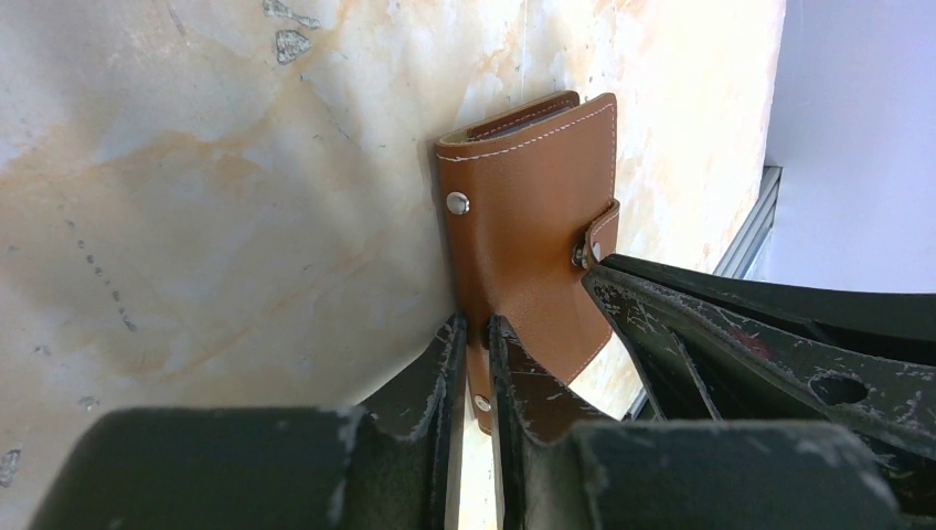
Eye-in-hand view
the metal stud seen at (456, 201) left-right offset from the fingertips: left 0.5 cm
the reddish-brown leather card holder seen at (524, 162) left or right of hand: right
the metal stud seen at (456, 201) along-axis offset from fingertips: 1.6 cm
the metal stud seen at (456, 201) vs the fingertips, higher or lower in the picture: higher
